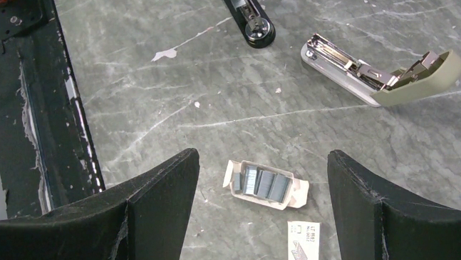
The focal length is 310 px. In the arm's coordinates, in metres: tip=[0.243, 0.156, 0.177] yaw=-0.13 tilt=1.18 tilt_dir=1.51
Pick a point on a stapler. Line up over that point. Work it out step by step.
Stapler: at (385, 88)
Where the gripper would land: (297, 187)
Offset right in the image ≈ 0.086 m
Offset up in the image ≈ 0.085 m
Image right, in the arm's axes = (cos(yaw), sin(yaw)) = (cos(-0.13), sin(-0.13)) = (0.992, -0.130)
Image up, in the arm's axes = (-sin(yaw), cos(yaw)) = (0.130, 0.992)
Move = offset right × image right + offset up × image up = 0.086 × (0.992, -0.130) + 0.085 × (0.130, 0.992) = (0.096, 0.073) m
New position = tip + move = (0.243, 0.156) + (0.096, 0.073) = (0.339, 0.229) m
Length of the move = √(0.096² + 0.073²) = 0.121 m
Lined up before the move (within 0.02 m)? 0.121 ≥ 0.02, so no
